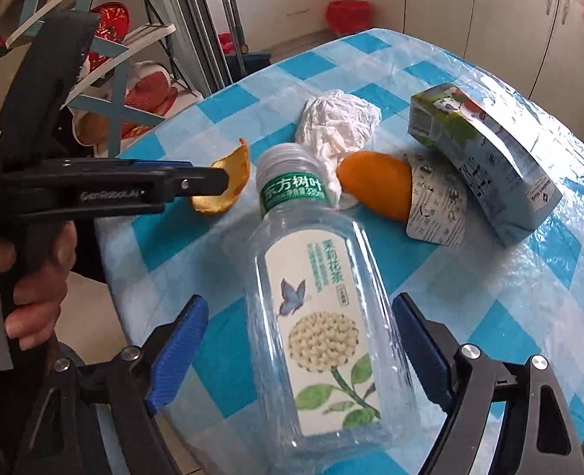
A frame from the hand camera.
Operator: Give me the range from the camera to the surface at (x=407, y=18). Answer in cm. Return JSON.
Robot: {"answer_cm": 90.4}
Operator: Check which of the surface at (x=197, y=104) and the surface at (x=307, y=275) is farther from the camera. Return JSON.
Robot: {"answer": "surface at (x=197, y=104)"}
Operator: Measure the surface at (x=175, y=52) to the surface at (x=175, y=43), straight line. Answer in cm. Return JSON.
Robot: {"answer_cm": 2.3}
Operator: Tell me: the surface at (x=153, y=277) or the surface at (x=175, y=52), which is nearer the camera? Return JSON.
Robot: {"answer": "surface at (x=153, y=277)"}
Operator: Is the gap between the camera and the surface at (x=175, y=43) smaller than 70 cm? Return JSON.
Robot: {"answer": true}
